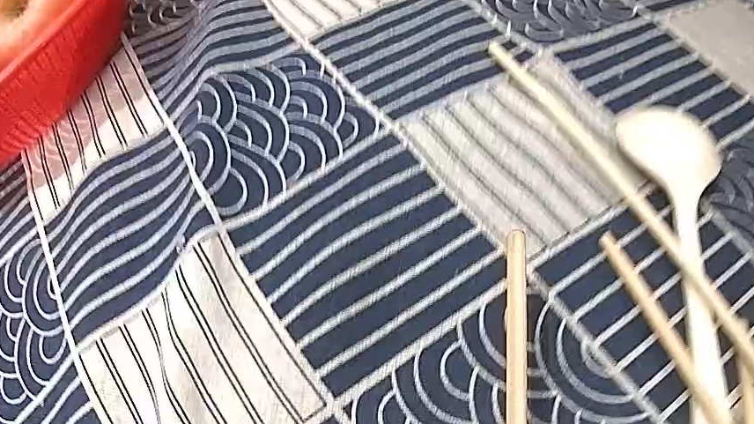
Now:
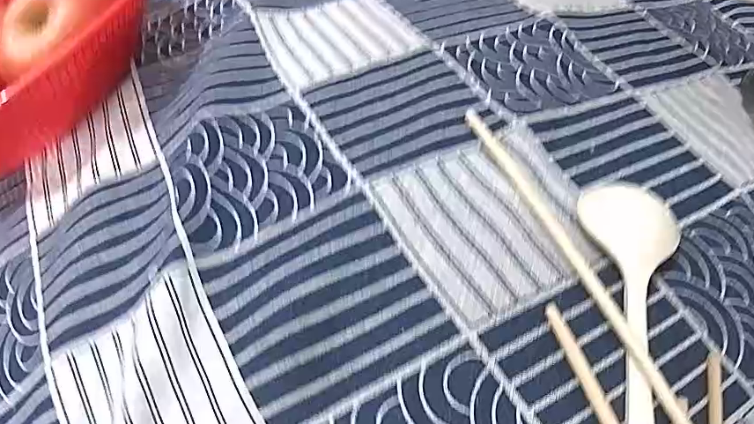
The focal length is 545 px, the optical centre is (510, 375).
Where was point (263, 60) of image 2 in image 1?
[265, 13]
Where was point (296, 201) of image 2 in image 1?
[323, 150]
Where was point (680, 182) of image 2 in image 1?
[713, 104]
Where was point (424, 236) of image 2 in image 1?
[464, 174]
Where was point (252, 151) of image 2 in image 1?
[268, 105]
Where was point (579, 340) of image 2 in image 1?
[636, 267]
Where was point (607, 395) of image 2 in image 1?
[669, 320]
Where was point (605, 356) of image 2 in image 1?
[663, 281]
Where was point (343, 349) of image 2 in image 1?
[395, 297]
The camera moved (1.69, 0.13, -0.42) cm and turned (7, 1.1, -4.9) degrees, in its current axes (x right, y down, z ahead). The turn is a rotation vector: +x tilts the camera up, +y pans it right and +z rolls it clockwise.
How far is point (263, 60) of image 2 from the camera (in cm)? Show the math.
Match in image 1: (265, 13)
Lens distortion: too large to triangulate
Depth by eye ≈ 21.9 cm
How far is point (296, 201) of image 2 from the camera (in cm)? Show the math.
Match in image 1: (323, 150)
Lens distortion: too large to triangulate
Depth by eye ≈ 19.1 cm
